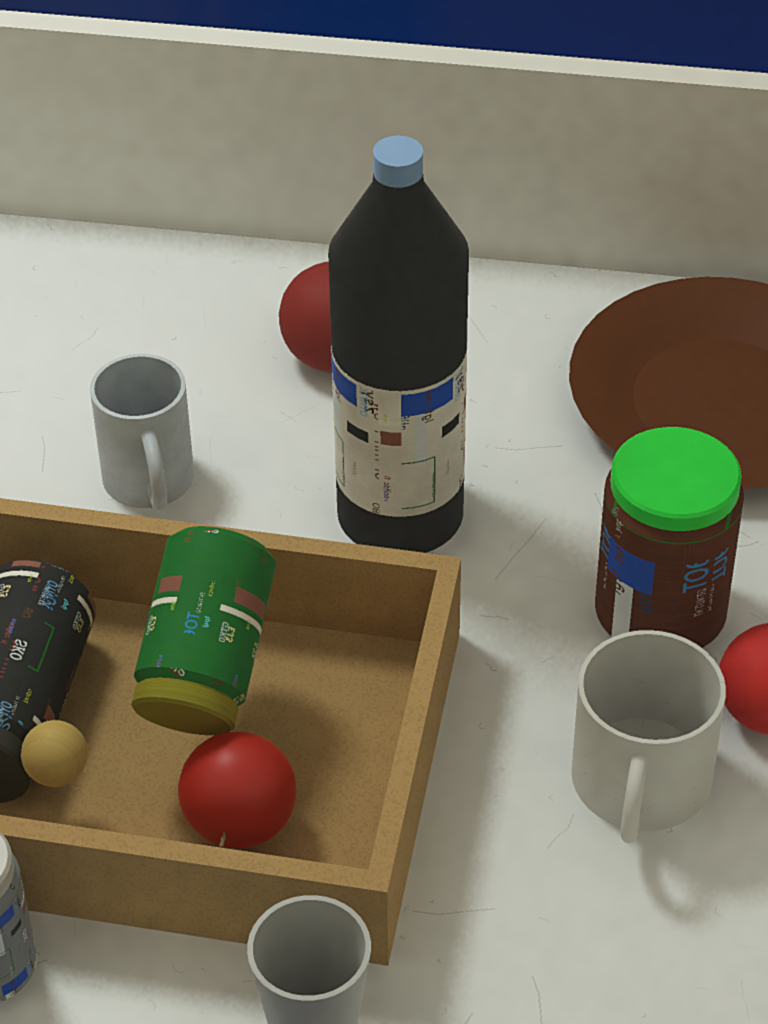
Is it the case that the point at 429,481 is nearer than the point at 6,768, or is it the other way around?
the point at 6,768

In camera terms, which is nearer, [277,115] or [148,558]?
[148,558]

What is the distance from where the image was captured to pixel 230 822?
1.382m

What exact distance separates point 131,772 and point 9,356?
40.9cm

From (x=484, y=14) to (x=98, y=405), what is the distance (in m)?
1.675

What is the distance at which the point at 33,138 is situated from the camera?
70.69 inches

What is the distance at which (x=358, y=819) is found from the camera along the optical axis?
1.439m

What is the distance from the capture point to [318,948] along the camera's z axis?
132.0 cm

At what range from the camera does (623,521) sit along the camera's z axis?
145.7 cm

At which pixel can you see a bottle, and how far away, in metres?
[399, 359], 1.464 metres

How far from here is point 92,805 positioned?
1.449 metres

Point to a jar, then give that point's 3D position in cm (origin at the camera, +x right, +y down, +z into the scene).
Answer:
(203, 630), at (-10.8, 7.1, 139.3)

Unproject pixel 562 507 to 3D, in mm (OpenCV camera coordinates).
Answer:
(124, -3, 1626)

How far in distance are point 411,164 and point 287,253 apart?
1.430ft

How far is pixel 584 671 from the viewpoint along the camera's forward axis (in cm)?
141.1

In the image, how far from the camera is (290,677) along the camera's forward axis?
1518 mm

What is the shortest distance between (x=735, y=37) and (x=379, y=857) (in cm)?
197.5

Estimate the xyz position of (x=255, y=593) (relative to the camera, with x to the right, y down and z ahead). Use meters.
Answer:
(-0.078, 0.049, 1.418)

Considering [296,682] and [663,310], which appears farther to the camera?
[663,310]
